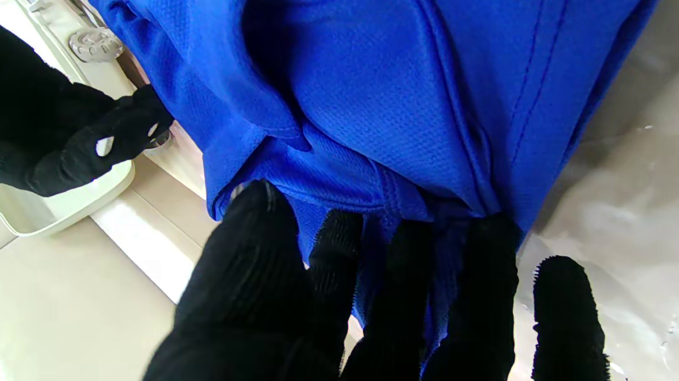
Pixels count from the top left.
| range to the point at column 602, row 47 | 74 mm |
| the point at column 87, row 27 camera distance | 455 mm |
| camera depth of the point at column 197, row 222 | 590 mm |
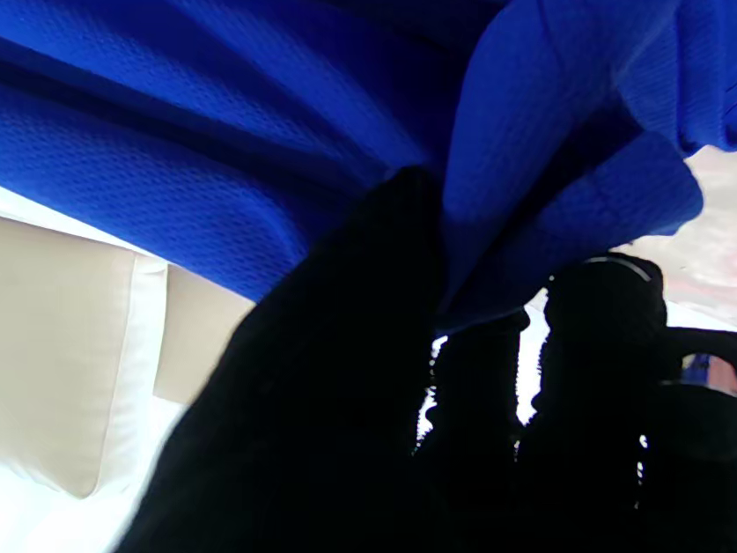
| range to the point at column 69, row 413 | 465 mm |
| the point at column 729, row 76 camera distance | 129 mm |
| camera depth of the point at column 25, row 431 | 462 mm |
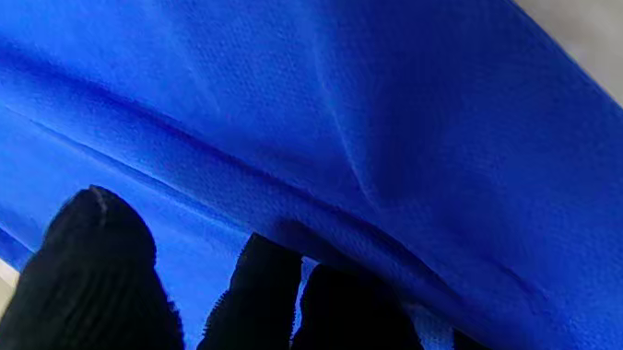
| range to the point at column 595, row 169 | 100 mm |
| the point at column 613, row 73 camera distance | 95 mm |
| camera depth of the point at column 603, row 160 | 99 mm |
